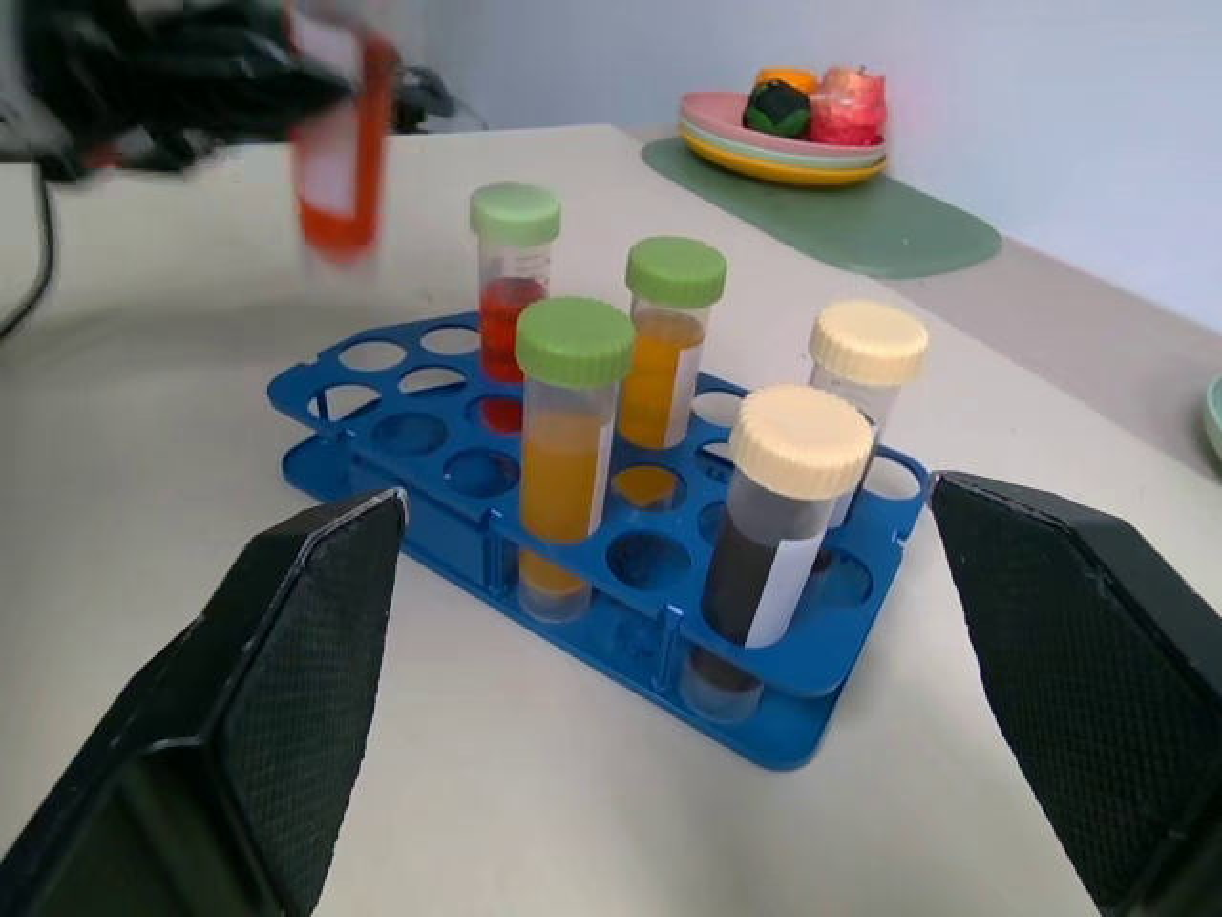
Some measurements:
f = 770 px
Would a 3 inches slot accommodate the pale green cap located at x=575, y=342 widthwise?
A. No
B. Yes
B. Yes
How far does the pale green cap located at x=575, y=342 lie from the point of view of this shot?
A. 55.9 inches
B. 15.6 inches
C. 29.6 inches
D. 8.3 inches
D. 8.3 inches
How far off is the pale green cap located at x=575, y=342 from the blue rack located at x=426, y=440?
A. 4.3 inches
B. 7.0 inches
A. 4.3 inches
